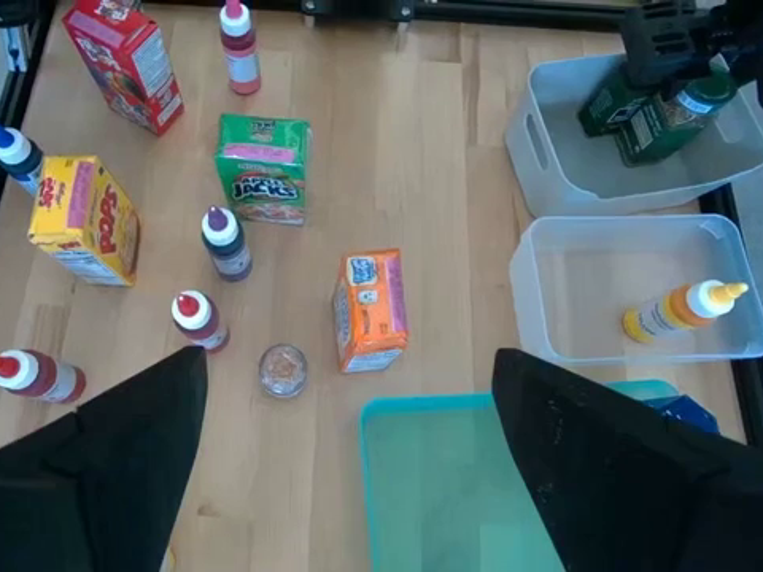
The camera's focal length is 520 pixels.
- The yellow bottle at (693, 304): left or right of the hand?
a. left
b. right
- b. right
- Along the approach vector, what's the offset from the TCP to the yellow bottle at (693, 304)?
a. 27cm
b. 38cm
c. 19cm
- a. 27cm
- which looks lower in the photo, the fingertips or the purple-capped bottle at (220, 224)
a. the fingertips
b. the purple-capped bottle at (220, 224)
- a. the fingertips
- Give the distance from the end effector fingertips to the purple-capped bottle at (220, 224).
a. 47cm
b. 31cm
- b. 31cm
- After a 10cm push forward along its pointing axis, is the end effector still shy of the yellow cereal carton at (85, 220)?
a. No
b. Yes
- b. Yes
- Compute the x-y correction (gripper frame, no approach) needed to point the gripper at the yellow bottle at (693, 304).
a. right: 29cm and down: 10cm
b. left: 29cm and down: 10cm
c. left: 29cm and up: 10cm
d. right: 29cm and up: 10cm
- a. right: 29cm and down: 10cm
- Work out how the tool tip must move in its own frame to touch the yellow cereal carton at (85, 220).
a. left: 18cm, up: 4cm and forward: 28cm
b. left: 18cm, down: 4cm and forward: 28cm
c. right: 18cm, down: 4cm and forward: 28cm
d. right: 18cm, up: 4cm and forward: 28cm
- b. left: 18cm, down: 4cm and forward: 28cm
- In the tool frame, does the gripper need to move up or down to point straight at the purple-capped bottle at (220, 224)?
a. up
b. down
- b. down
